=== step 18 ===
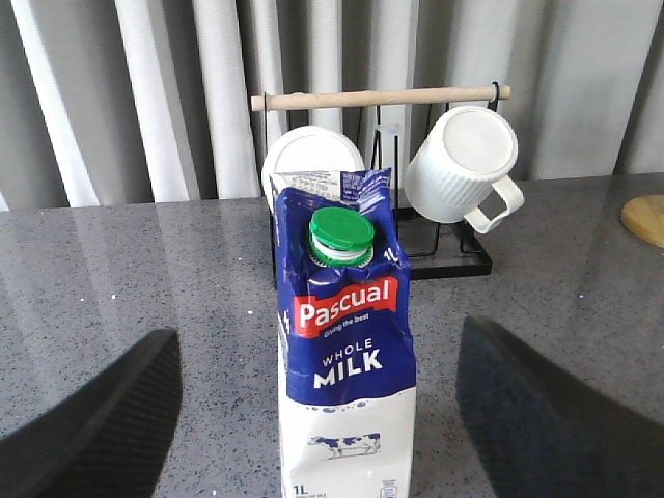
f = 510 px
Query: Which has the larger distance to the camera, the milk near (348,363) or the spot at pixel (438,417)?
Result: spot at pixel (438,417)
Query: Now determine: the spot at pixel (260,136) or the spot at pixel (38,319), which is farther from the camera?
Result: spot at pixel (260,136)
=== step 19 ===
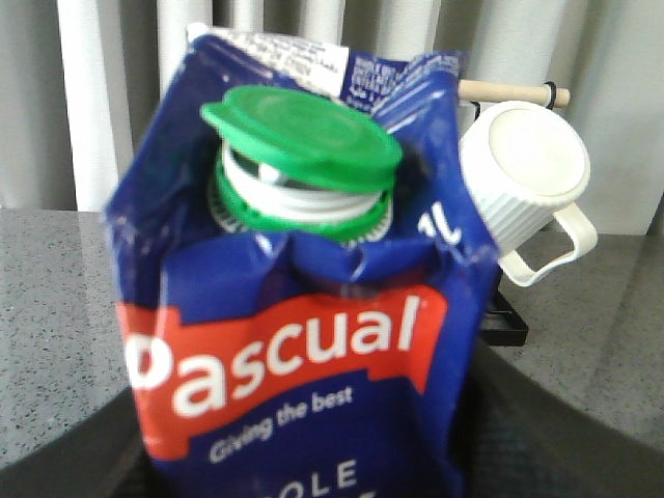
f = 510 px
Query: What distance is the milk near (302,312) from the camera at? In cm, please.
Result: 6.8
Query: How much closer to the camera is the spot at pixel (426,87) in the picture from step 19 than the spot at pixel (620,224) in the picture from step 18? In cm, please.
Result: 52.7
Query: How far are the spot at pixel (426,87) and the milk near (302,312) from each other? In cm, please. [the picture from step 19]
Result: 4.4
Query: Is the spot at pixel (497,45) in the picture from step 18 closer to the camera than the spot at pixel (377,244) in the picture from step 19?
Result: No
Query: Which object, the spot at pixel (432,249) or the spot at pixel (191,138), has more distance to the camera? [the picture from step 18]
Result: spot at pixel (191,138)
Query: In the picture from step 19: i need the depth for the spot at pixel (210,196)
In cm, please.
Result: 7.5
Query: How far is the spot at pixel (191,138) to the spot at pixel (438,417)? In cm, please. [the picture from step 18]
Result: 44.8
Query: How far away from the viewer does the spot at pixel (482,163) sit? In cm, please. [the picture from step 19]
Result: 30.1
